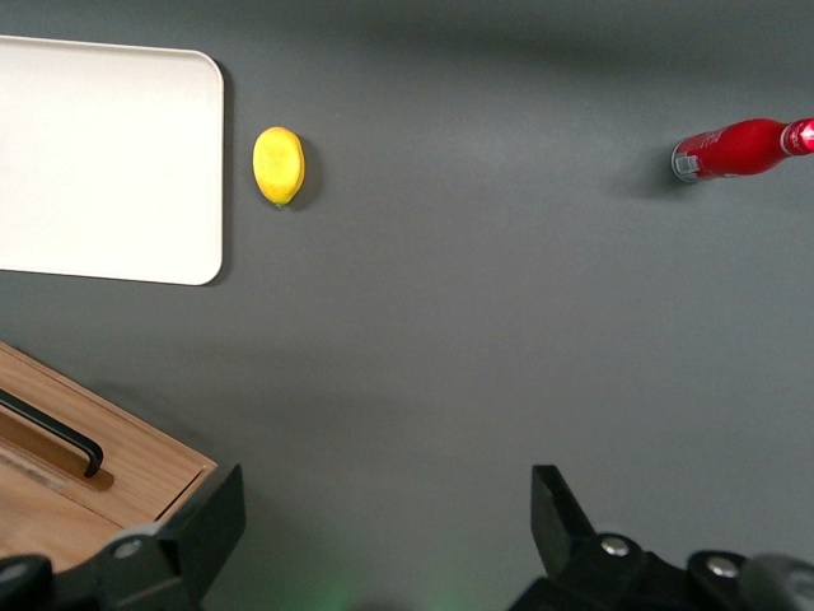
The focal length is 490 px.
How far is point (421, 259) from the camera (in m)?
0.602
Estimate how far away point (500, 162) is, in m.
0.581
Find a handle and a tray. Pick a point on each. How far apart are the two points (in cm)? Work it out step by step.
Handle: at (18, 406), depth ≈ 50.3 cm
Tray: at (111, 127), depth ≈ 57.6 cm
Difference in the image plane ≈ 32.0 cm
Depth difference = 57.6 - 50.3 = 7.3 cm
Straight-line distance = √(difference in the image plane² + depth difference²) = √(32.0² + 7.3²) = 32.8 cm
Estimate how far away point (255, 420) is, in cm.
64.3
